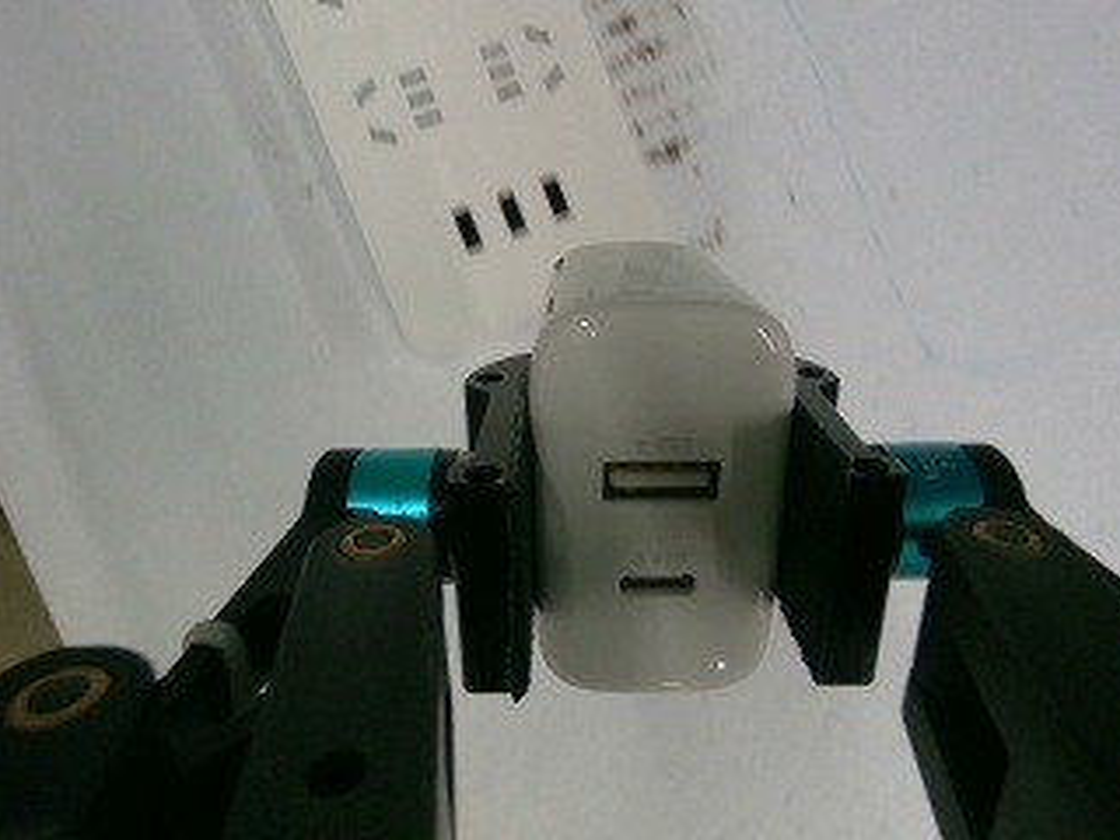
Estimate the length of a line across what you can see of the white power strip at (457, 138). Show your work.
Actual size ≈ 8.5 cm
Edges: (345, 184), (608, 78)
Size in the image = sqrt((608 - 345)^2 + (184 - 78)^2) = 284 px
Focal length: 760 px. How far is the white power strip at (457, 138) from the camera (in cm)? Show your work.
Distance from the camera = focal length * actual size / size in the image = 760 * 8.5 / 284 = 22.7 cm
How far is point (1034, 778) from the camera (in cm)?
5.4
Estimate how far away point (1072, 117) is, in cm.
28.5
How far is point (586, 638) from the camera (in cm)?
10.0
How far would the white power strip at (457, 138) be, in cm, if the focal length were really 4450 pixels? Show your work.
Distance from the camera = focal length * actual size / size in the image = 4450 * 8.5 / 284 = 133.2 cm
